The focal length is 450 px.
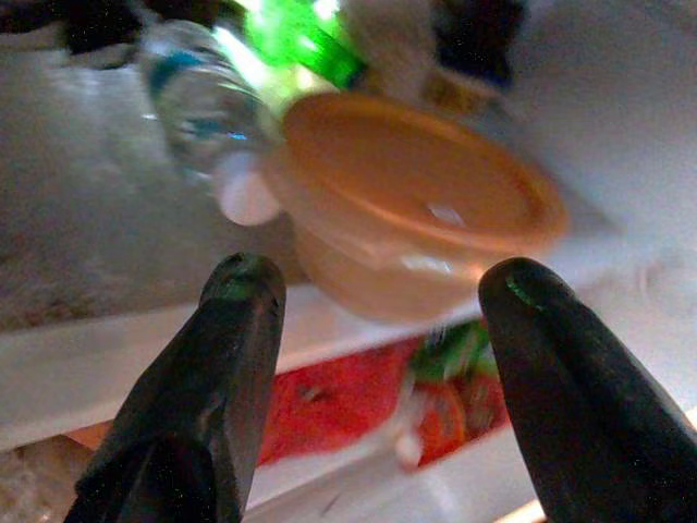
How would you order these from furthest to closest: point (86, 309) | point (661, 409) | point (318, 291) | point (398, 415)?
point (398, 415), point (318, 291), point (86, 309), point (661, 409)

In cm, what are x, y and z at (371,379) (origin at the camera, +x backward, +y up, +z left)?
(-30.7, -8.5, -1.4)

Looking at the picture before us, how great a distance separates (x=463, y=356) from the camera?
0.336m

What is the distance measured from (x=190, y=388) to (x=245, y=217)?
0.128 m

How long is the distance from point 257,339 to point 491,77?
1.385ft

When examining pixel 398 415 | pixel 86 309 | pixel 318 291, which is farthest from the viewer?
pixel 398 415

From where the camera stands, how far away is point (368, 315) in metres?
0.191

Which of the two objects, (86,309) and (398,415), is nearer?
(86,309)

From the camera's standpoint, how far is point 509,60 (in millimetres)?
442

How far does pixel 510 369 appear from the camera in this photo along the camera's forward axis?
8.7 centimetres

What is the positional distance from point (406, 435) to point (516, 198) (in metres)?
0.220

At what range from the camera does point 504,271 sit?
0.316 ft

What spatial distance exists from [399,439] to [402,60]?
29.8 centimetres

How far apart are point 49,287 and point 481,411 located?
1.140ft

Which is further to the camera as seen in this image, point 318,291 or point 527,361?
point 318,291

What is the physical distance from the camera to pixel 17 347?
0.413 feet

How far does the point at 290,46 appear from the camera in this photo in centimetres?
35.6

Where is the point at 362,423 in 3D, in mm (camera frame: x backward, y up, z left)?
(-313, -117, -7)

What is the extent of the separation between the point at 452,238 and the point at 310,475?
0.807ft

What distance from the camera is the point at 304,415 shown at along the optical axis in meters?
0.307

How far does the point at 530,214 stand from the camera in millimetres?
196

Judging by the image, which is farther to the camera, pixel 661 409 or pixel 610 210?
pixel 610 210

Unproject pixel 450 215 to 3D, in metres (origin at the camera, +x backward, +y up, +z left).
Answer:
(-0.165, 0.016, -0.037)
